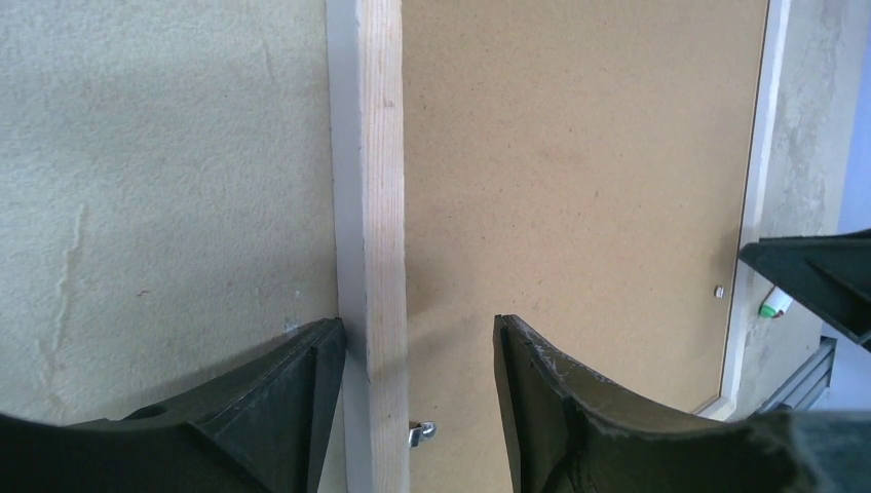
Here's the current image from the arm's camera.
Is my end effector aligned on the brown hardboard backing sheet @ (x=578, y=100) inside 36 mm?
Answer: nope
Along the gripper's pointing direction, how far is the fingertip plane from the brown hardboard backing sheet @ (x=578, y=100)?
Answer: approx. 11.0 cm
